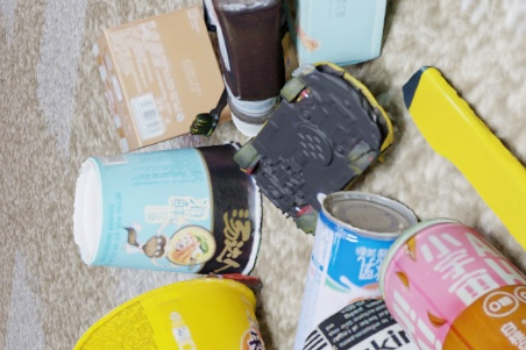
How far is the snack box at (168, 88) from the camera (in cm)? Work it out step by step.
Endpoints: (141, 19), (175, 138)
True span ≈ 9.7 cm
Span in pixels = √((175 - 141)² + (138 - 19)²) = 124 px
Focal length ≈ 1070 px
Depth = focal length × true span / span in pixels = 1070 × 9.7 / 124 = 83.7 cm
